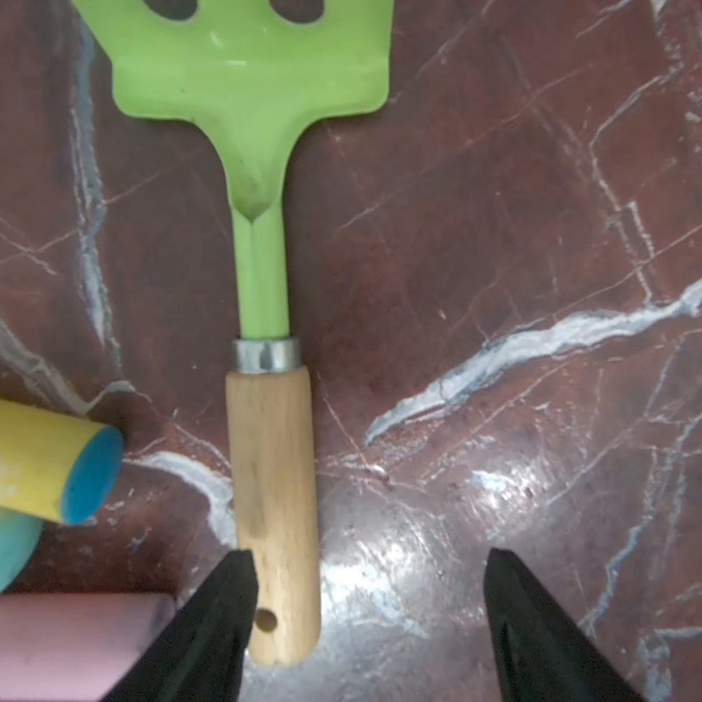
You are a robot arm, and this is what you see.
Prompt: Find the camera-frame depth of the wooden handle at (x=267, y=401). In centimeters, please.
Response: 10.3 centimeters

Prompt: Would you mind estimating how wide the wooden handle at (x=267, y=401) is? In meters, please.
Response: 0.022 meters

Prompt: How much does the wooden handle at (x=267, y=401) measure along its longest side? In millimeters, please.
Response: 79 millimeters

